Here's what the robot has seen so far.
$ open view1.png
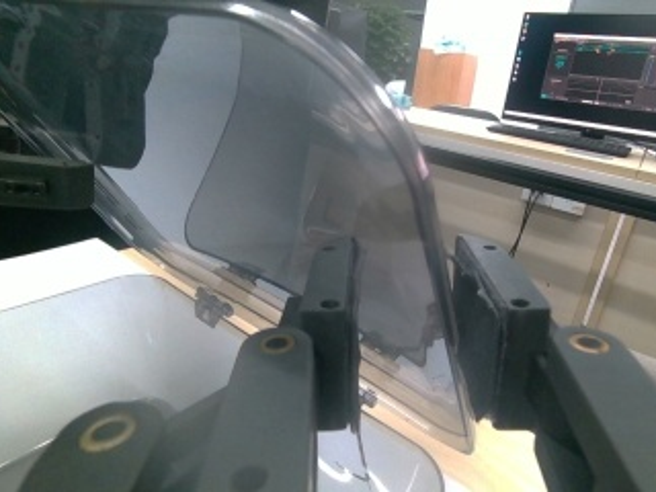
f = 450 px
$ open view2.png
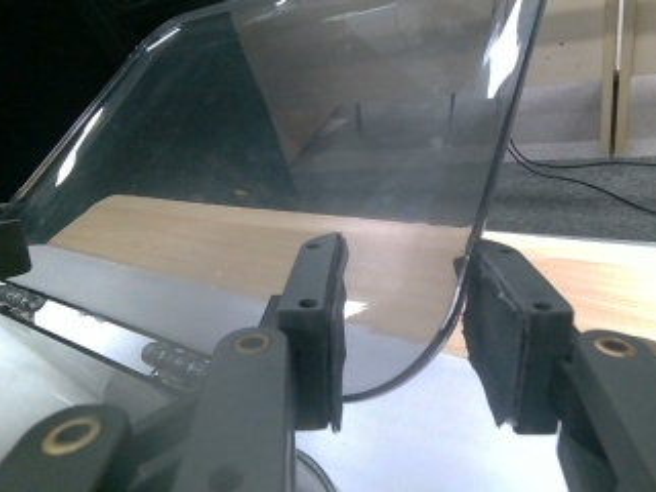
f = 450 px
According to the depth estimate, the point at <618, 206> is 108.8 cm from the camera.
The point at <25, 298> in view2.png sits 17.7 cm from the camera.
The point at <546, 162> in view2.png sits 130.2 cm from the camera.
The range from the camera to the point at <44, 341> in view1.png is 26.7 cm.
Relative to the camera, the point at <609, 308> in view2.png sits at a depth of 21.0 cm.
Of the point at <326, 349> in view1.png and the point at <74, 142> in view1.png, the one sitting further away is the point at <74, 142> in view1.png.
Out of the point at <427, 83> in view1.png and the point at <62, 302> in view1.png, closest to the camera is the point at <62, 302> in view1.png.
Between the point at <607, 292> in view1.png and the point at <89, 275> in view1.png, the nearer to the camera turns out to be the point at <89, 275> in view1.png.
